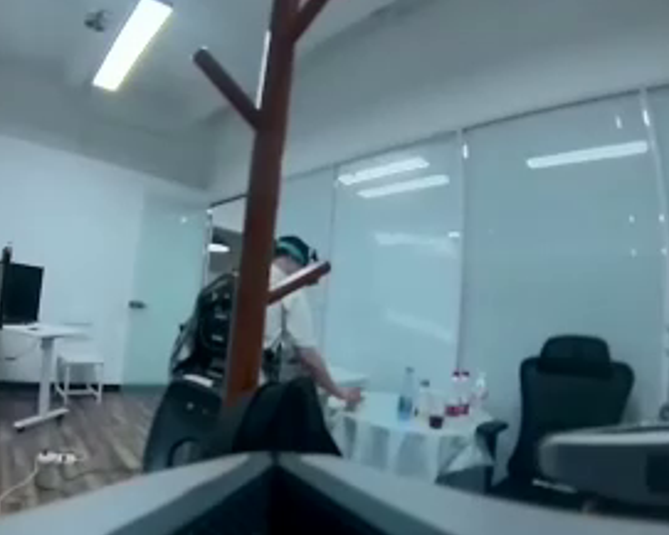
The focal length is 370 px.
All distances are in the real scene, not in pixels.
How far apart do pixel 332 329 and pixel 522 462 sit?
5.425 feet

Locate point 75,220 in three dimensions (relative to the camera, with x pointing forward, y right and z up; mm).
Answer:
(3350, -2731, 526)

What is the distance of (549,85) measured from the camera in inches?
84.13

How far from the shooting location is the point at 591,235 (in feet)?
6.267

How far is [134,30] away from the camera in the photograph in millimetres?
2043

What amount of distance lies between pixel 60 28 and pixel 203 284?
3.250m

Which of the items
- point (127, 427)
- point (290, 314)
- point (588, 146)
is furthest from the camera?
point (127, 427)

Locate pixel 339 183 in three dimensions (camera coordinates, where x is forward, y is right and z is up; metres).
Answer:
(3.177, 0.051, 0.720)

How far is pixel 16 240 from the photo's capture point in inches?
112.94

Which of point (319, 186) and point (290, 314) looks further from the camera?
point (319, 186)

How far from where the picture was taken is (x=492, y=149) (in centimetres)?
235.6

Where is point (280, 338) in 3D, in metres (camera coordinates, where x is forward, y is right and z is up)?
(1.492, -0.217, -0.294)

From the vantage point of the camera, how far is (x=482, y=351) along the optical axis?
2191mm

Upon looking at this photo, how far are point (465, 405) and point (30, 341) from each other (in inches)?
145.82

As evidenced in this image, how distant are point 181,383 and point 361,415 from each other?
2.632ft

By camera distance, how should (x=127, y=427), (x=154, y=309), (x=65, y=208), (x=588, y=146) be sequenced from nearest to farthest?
(x=588, y=146), (x=127, y=427), (x=65, y=208), (x=154, y=309)

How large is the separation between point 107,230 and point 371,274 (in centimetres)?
292.1

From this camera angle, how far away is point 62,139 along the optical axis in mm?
3275

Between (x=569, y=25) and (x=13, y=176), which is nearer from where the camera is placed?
(x=569, y=25)

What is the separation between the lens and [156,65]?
10.807 feet

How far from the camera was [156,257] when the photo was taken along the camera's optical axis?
4.032 metres

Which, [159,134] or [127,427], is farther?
[159,134]

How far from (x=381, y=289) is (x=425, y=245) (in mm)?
453
